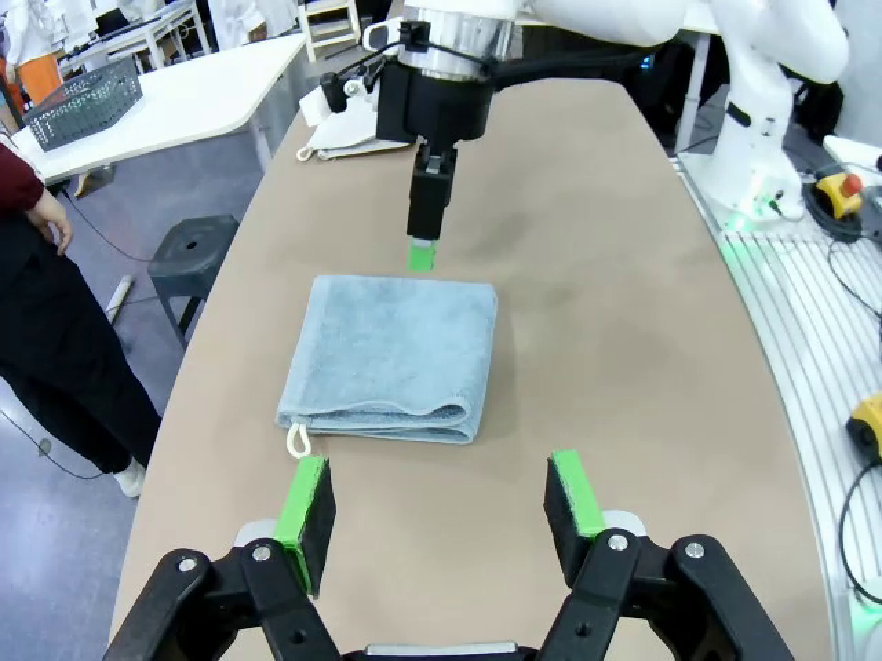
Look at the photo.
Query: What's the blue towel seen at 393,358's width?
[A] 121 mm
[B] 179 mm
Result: [B] 179 mm
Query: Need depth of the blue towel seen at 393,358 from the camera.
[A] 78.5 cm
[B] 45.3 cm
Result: [B] 45.3 cm
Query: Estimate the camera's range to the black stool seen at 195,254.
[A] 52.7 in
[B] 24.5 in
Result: [A] 52.7 in
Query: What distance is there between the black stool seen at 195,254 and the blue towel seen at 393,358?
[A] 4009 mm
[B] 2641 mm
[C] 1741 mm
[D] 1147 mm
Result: [D] 1147 mm
